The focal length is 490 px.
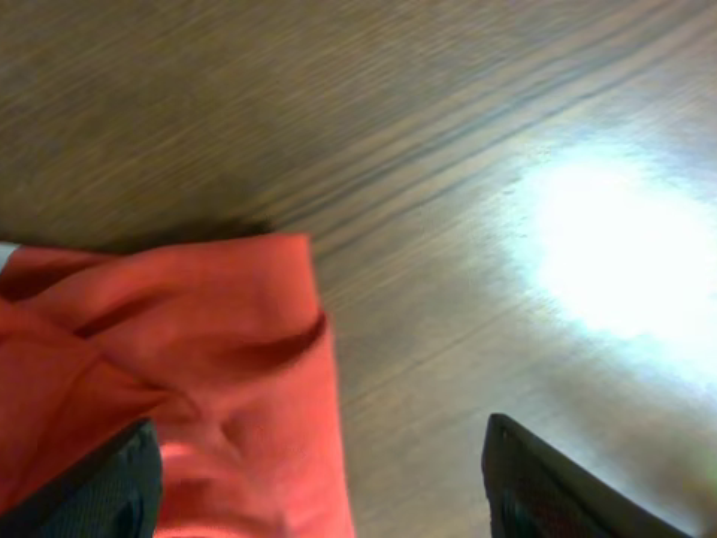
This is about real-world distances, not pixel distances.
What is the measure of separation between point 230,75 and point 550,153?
140 mm

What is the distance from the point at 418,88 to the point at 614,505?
0.170 m

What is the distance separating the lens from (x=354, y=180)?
202mm

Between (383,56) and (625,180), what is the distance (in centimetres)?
12.8

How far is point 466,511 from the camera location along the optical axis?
0.264m

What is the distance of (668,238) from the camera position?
0.247m

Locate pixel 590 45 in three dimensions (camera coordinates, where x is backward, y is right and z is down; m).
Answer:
(-0.211, 0.098, -0.095)

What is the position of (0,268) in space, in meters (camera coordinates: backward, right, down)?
(-0.168, -0.131, 0.000)

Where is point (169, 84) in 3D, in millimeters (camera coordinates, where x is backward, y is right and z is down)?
(-176, -70, -69)

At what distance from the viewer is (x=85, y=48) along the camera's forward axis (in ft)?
0.545

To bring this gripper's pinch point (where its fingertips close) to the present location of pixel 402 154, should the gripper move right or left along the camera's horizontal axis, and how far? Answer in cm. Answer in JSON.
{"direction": "right", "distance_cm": 2.5}

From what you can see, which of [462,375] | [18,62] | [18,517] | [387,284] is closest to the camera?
[18,517]

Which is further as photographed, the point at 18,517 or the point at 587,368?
the point at 587,368

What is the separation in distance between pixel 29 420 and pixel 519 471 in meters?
0.148

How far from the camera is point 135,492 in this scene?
8.0 centimetres

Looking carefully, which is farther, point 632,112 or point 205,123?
point 632,112

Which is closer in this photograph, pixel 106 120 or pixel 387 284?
pixel 106 120

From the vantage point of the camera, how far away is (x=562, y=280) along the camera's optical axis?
9.40 inches

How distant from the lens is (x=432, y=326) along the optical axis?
0.229 m

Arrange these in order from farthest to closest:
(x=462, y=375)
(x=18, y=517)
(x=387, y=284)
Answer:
(x=462, y=375)
(x=387, y=284)
(x=18, y=517)

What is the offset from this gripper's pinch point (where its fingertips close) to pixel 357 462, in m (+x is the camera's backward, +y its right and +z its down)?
(-0.144, 0.007, 0.061)

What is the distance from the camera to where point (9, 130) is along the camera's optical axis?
6.56 inches

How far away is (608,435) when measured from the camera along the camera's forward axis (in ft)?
0.894

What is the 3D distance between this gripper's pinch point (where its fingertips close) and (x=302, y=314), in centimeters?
8.9

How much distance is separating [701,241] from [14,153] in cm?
31.0

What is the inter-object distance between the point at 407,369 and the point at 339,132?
0.371 ft

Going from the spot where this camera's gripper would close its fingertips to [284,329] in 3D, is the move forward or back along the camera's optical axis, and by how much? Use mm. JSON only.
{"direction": "forward", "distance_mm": 84}
